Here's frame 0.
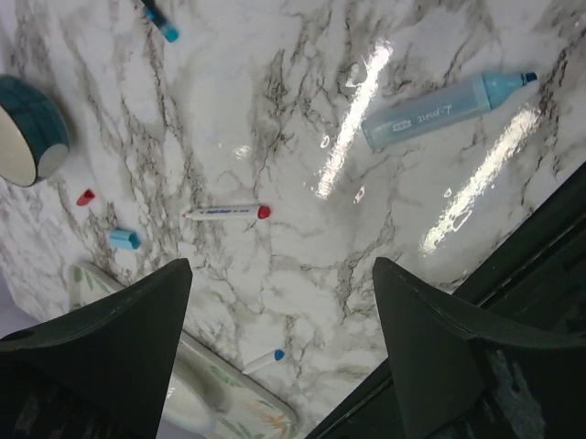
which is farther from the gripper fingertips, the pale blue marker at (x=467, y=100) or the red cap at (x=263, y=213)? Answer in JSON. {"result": "red cap"}
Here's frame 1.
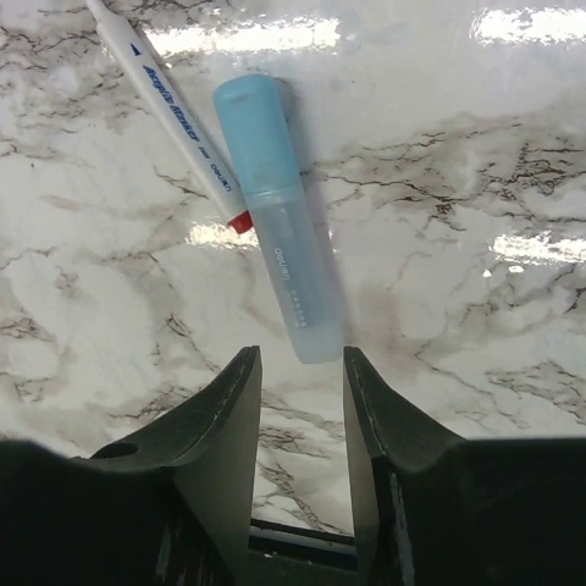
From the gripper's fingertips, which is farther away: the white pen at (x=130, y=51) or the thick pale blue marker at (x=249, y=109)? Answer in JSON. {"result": "white pen"}
